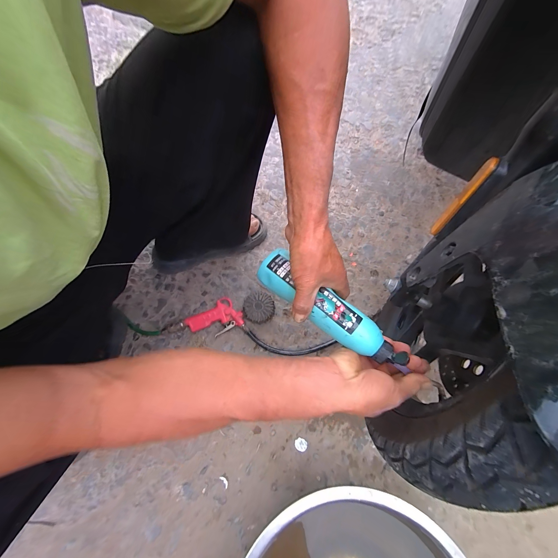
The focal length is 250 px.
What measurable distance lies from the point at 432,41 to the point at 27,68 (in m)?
1.451

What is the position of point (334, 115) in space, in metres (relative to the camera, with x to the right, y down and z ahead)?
(0.056, -0.165, 0.246)

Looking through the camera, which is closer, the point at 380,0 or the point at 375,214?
the point at 375,214

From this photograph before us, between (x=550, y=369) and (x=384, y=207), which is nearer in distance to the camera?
(x=550, y=369)

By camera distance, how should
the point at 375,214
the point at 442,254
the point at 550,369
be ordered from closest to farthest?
the point at 550,369, the point at 442,254, the point at 375,214

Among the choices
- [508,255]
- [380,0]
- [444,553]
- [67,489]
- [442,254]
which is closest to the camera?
[508,255]

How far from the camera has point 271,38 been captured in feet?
0.734

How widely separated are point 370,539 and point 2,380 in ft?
1.803

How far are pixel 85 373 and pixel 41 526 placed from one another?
459 millimetres

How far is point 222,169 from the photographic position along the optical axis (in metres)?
0.376

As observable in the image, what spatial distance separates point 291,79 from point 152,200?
0.276 m

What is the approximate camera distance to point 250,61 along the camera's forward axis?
0.260 m

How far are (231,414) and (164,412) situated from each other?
0.065 meters

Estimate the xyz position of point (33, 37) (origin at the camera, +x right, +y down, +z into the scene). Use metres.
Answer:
(-0.136, -0.134, 0.136)

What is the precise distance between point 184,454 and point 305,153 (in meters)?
0.550

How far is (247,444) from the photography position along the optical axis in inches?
18.85

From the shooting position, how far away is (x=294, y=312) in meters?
0.310

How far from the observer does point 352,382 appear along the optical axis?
267 mm

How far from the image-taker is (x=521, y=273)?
0.594ft

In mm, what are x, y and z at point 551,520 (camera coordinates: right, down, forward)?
(483, 428, 434)

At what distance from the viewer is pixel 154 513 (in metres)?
0.445

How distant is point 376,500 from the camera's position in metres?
0.368
